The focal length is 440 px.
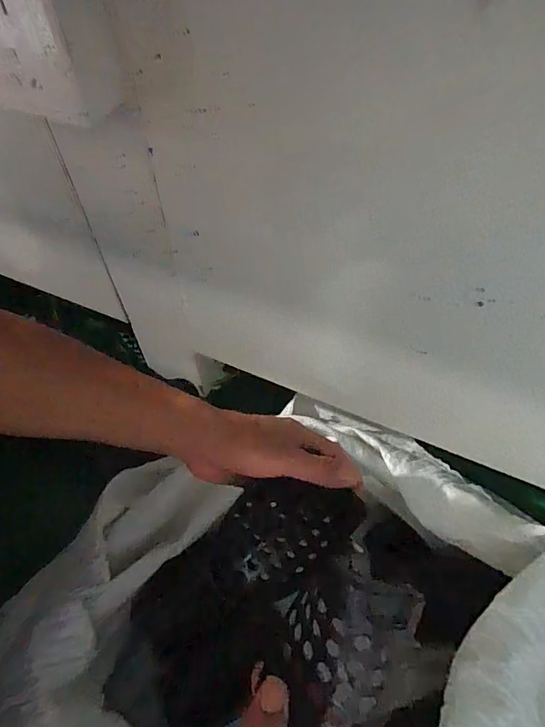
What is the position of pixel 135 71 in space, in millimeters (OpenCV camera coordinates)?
(-91, -193, 267)

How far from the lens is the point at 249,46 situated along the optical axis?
8.96 inches

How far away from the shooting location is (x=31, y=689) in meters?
0.389

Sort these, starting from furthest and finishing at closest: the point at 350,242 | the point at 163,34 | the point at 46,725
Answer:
the point at 46,725 > the point at 350,242 > the point at 163,34

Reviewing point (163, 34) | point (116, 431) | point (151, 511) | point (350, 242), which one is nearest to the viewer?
point (163, 34)

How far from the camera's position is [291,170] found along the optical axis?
0.280 meters

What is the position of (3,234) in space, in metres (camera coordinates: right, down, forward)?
(-0.342, -0.163, 0.520)

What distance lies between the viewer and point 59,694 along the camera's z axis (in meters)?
0.401

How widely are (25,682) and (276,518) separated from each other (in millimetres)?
257

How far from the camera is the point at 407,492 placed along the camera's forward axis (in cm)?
49.7

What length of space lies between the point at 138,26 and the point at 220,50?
2.25 inches

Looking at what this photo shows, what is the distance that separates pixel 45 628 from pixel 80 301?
1.206 feet

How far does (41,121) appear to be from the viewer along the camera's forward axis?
1.057ft

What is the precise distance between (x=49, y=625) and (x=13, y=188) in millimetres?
436

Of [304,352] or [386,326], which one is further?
[304,352]

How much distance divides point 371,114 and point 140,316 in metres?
0.385

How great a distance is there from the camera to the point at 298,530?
0.412 m

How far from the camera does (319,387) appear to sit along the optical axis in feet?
1.580

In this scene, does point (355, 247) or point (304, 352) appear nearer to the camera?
point (355, 247)

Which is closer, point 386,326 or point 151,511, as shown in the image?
point 386,326

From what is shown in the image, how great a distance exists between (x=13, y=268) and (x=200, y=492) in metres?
0.396

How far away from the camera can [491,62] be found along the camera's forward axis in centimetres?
20.6

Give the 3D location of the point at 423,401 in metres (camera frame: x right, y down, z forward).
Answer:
(0.141, 0.034, 0.430)
